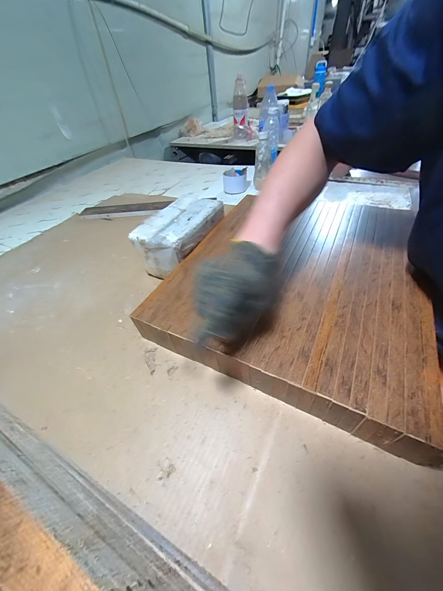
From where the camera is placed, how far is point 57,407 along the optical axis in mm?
323

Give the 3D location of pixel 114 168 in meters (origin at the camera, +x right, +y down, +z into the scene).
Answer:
(-0.544, -0.645, 1.151)

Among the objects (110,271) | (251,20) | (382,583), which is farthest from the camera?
(251,20)

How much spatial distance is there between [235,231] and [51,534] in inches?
19.32

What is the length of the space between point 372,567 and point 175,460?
0.201 metres

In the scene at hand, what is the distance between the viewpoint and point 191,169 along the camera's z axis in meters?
1.056

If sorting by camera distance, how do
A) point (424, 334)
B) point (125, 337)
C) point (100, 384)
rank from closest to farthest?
point (424, 334), point (100, 384), point (125, 337)

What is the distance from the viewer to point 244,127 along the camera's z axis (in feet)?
4.530

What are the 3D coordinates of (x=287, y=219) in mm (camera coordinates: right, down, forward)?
(90, -103, 309)

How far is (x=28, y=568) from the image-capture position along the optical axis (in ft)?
0.393

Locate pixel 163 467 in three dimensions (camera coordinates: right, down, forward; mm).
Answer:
(-67, 198, 261)

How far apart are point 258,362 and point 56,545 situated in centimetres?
21.0

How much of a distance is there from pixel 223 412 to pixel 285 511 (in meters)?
0.111

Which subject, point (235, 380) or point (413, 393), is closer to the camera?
point (413, 393)

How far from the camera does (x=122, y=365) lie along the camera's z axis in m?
0.362

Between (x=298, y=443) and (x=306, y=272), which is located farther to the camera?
(x=306, y=272)

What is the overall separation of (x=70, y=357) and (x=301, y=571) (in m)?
0.392

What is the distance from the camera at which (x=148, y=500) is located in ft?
0.794

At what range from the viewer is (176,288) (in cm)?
38.9

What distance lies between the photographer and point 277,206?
12.07 inches

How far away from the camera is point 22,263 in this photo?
596 millimetres

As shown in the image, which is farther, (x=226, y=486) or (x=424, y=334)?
(x=424, y=334)

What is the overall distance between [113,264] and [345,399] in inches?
21.51
